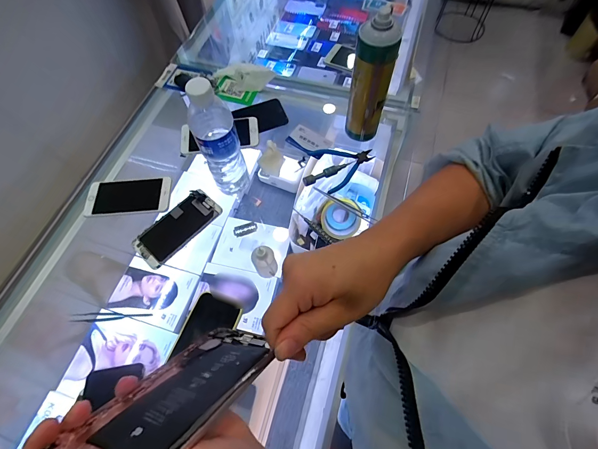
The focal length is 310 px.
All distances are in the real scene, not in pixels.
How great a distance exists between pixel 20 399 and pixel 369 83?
0.878 meters

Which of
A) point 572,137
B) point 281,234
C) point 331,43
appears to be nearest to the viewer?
point 572,137

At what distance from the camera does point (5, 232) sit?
48.91 inches

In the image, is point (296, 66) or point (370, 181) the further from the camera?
point (296, 66)

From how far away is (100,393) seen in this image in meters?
0.414

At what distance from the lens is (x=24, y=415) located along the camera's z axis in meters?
0.589

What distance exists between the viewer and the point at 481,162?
297mm

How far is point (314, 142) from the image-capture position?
0.612m

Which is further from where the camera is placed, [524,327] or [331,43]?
[331,43]

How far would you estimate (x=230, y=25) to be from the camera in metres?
2.226

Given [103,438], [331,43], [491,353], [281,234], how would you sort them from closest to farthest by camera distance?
1. [103,438]
2. [491,353]
3. [331,43]
4. [281,234]

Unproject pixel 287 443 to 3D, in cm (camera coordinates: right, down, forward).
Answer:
(-2.3, 44.1, 61.5)

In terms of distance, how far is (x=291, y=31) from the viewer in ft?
3.731

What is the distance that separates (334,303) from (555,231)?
13.6 centimetres

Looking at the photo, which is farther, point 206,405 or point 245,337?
point 245,337

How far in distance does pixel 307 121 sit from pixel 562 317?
642 mm

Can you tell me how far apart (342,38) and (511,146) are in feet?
3.557

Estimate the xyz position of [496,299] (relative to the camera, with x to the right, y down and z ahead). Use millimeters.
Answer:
(128, 49, 198)

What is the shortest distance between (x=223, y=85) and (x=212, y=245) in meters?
0.377

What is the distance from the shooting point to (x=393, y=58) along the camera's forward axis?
1.468 feet

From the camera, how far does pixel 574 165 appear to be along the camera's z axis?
211 millimetres

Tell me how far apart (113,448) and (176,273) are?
60.3 centimetres

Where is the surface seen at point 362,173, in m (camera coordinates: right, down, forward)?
(0.162, -0.131, 0.788)
